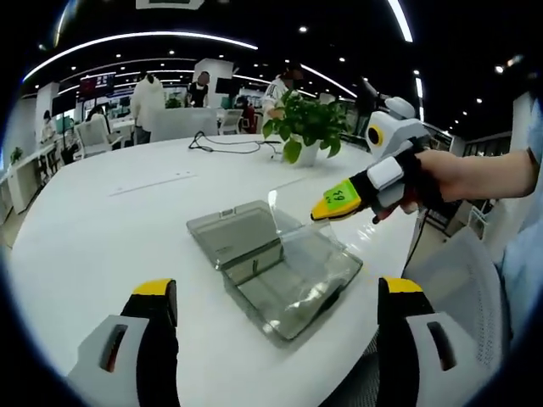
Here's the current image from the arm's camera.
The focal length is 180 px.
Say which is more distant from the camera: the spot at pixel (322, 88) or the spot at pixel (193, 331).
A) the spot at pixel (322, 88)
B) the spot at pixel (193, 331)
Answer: A
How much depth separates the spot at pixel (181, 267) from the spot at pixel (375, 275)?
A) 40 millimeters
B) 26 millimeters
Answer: A
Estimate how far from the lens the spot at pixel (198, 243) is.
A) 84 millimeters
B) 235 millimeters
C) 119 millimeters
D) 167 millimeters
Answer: B
